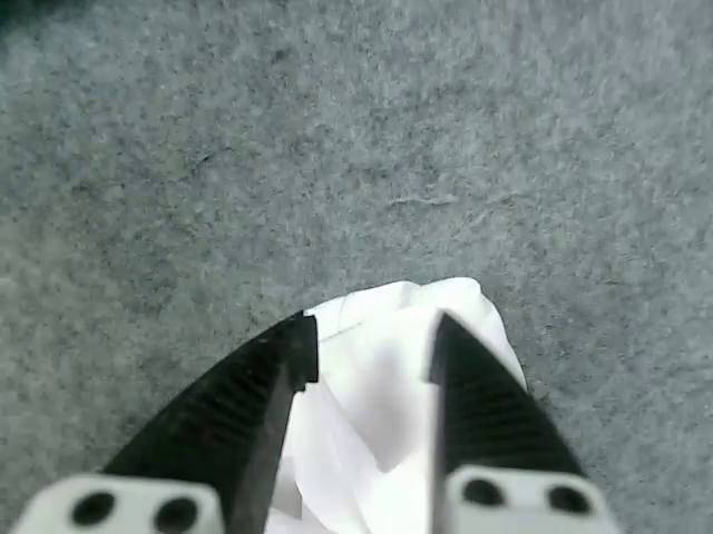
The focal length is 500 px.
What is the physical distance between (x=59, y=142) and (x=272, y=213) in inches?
2.81

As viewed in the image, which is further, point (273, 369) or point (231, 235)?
point (231, 235)

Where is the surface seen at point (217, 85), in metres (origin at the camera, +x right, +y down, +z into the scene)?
(-0.043, -0.057, 0.166)

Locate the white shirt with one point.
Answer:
(390,368)

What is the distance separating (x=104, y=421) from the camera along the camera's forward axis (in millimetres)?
188

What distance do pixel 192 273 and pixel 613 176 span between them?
0.512 ft

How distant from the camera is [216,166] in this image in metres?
0.171

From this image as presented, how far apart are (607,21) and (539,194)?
6.1 cm

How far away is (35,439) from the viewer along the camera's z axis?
7.38 inches

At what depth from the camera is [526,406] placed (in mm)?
100

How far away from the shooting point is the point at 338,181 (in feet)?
0.579

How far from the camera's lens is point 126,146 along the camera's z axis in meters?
0.167

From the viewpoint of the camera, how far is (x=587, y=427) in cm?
21.1

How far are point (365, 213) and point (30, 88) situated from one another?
0.375 feet

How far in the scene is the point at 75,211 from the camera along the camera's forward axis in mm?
170

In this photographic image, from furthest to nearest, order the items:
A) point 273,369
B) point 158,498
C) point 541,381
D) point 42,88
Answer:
point 541,381, point 42,88, point 273,369, point 158,498

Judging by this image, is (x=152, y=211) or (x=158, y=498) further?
(x=152, y=211)

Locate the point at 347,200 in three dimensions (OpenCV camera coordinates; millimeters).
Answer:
(-1, -21, 179)
